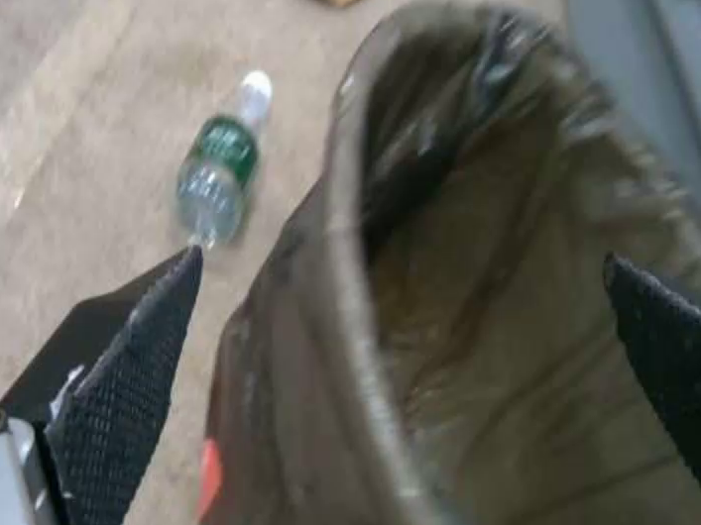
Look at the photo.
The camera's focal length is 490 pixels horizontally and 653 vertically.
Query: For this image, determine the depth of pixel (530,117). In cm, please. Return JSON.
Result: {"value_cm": 26}
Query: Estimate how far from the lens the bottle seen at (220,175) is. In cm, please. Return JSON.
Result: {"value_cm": 36}
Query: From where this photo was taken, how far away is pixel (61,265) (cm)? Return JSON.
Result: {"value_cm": 32}
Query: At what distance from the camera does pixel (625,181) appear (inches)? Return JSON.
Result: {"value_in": 10}
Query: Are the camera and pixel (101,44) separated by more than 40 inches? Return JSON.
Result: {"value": false}
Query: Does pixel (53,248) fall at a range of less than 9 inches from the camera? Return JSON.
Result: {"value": false}
